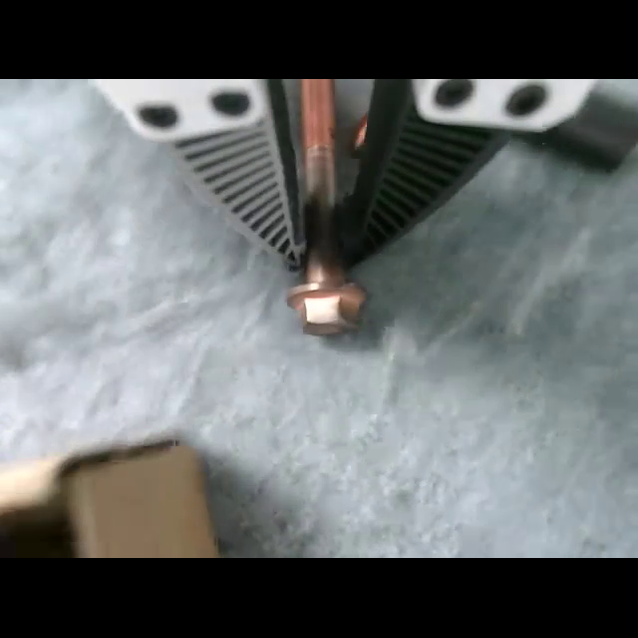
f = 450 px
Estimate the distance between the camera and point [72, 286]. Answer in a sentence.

That's 11.6 cm.

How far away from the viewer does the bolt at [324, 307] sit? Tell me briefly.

Approximately 10.4 cm.

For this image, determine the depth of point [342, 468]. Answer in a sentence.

It's roughly 10.2 cm from the lens.

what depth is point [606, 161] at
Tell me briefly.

Around 11.1 cm.

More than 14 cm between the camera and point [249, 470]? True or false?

false

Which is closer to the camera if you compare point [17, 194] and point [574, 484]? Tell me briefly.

Going with point [574, 484].

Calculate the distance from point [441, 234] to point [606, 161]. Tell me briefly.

Looks like 4.5 cm.

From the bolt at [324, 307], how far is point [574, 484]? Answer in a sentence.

It's about 6.7 cm.

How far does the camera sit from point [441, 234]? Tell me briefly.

Maybe 11.2 cm.

